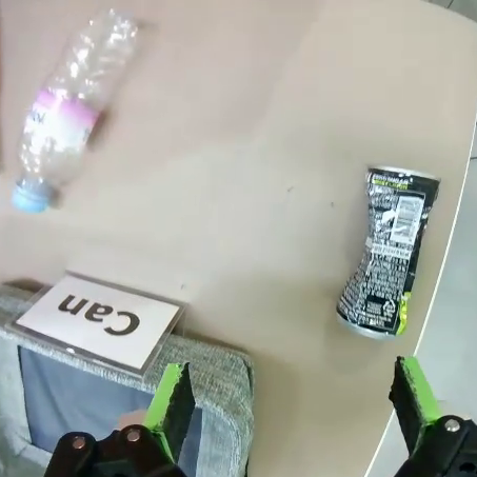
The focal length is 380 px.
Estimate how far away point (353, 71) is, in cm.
25.9
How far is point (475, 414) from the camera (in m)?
1.23
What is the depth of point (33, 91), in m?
0.27
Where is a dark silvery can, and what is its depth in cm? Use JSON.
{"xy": [389, 253], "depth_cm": 24.3}
